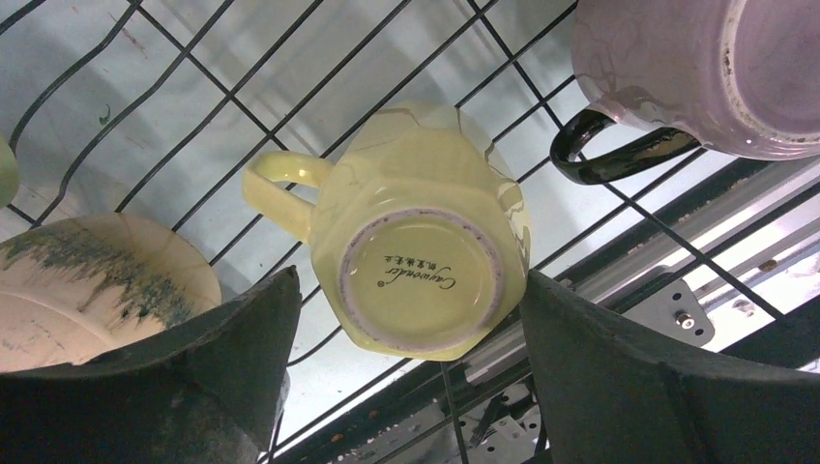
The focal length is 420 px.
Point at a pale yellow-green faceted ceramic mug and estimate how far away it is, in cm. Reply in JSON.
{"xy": [421, 243], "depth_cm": 11.3}
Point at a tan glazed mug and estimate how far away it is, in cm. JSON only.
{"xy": [98, 280], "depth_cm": 16.3}
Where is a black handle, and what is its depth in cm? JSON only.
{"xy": [650, 157], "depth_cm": 14.9}
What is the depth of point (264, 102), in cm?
21.9
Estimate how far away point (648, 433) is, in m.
0.071
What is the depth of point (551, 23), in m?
0.203
